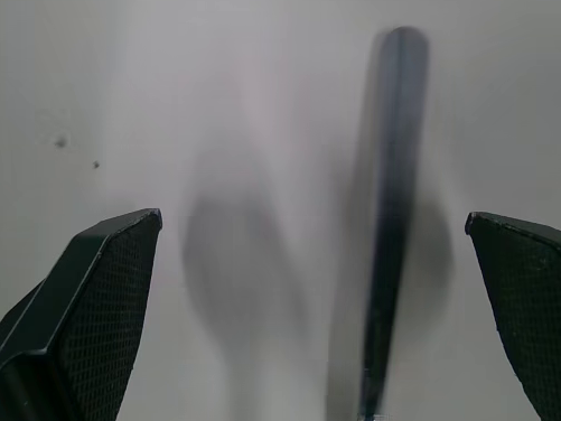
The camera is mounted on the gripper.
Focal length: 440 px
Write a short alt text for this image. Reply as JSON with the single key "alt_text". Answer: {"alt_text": "Slim dark rod-like object on a pale surface, seen between two black textured gripper fingers"}
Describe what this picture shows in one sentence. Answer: A long, thin, dark grey object with a rounded end stands out against a plain pale surface with soft shadows, while two black, textured gripper fingers reach in from the left and right edges.
Which object, the surface at column 145, row 216 or the surface at column 311, row 128, has more distance to the camera? Answer: The surface at column 311, row 128.
